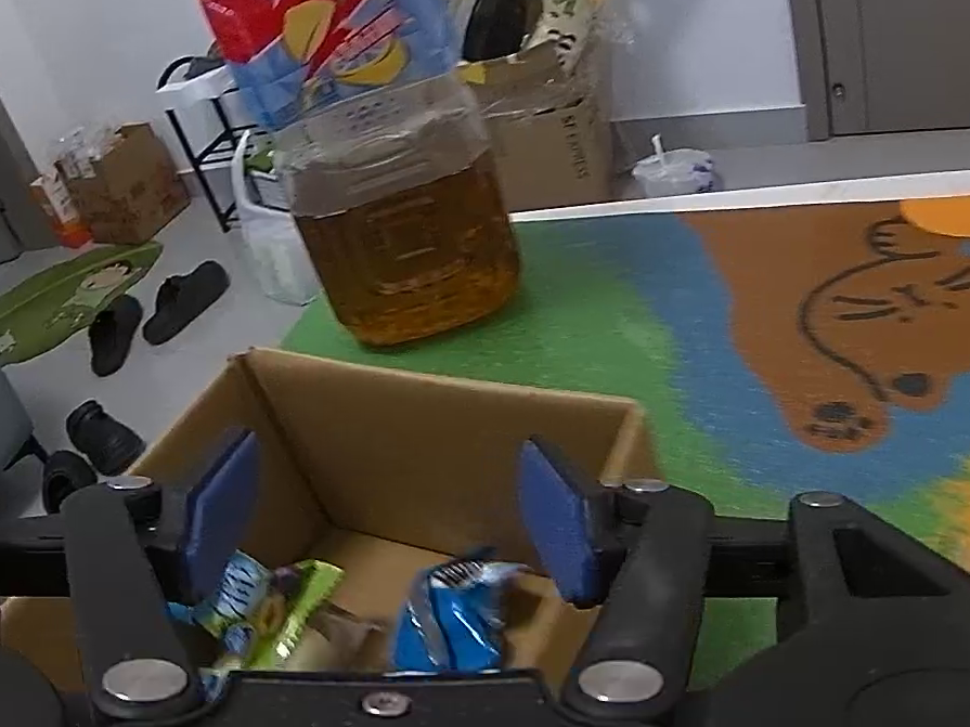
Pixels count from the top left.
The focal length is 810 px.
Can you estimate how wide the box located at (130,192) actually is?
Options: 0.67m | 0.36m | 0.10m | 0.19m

0.36m

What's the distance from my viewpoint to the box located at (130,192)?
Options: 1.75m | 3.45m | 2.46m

2.46m

